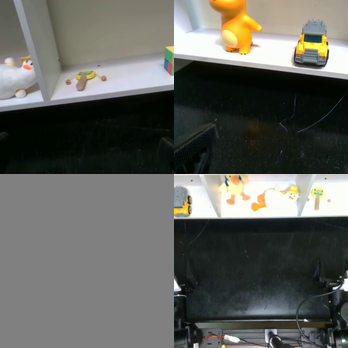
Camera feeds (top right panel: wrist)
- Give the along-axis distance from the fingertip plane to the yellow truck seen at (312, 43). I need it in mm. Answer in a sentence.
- Depth-wise, along the approach, the yellow truck seen at (312, 43) lies in front of the fingers by 206 millimetres.
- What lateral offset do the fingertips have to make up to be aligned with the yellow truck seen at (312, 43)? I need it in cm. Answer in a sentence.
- The horizontal offset in the image from the tool tip to the yellow truck seen at (312, 43) is 3.8 centimetres right.
